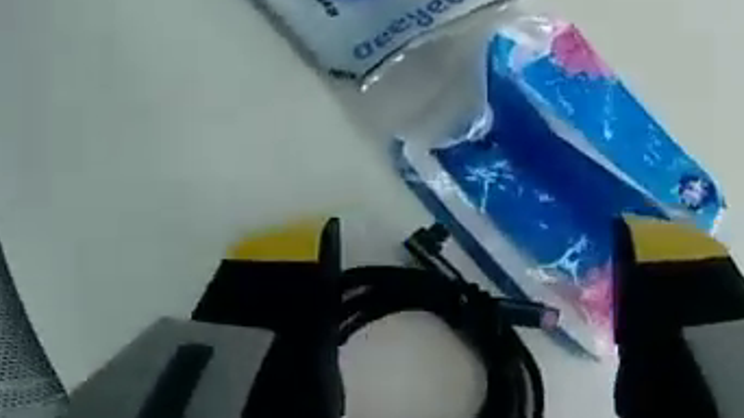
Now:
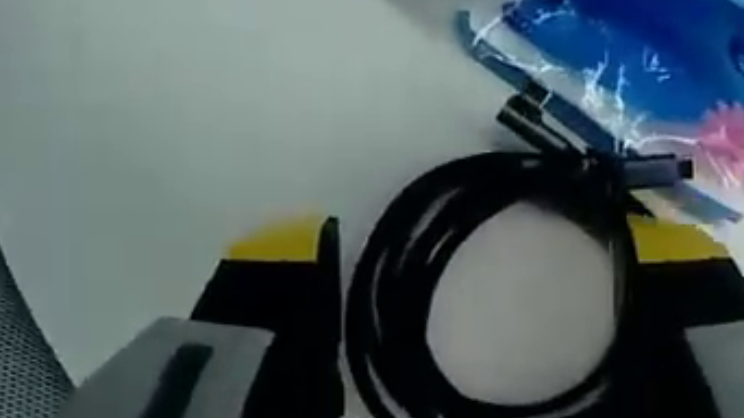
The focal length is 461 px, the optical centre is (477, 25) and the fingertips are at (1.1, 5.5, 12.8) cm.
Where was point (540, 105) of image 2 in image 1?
[440, 242]
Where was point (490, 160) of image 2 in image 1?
[394, 274]
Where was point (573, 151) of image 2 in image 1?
[461, 282]
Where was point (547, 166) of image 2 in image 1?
[439, 288]
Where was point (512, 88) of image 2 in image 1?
[429, 216]
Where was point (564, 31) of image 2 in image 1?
[480, 179]
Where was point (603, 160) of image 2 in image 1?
[481, 299]
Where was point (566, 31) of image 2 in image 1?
[482, 179]
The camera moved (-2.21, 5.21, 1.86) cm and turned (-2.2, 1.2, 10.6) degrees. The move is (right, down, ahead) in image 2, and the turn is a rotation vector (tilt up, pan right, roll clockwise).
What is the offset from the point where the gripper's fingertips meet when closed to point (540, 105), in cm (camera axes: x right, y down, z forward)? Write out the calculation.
Same point in image 1: (440, 242)
Lens distortion: too large to triangulate
Depth ~ 14.7 cm
Right of the camera = (x - centre x) * depth / focal length = (540 - 477) * 14.7 / 461 = 2.0 cm
Down from the camera = (y - centre y) * depth / focal length = (105 - 25) * 14.7 / 461 = 2.6 cm
Offset = (right, down, depth) - fingertips = (2.0, 2.6, 14.7) - (1.1, 5.5, 12.8) = (0.9, -2.9, 1.9) cm
Would the fingertips close on that exact spot? no
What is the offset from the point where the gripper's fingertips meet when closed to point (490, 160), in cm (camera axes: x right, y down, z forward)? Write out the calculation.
Same point in image 1: (394, 274)
Lens distortion: too large to triangulate
Depth ~ 14.1 cm
Right of the camera ~ 0.4 cm
Down from the camera ~ 4.3 cm
Offset = (right, down, depth) - fingertips = (0.4, 4.3, 14.1) - (1.1, 5.5, 12.8) = (-0.7, -1.2, 1.3) cm
Would the fingertips close on that exact spot? maybe
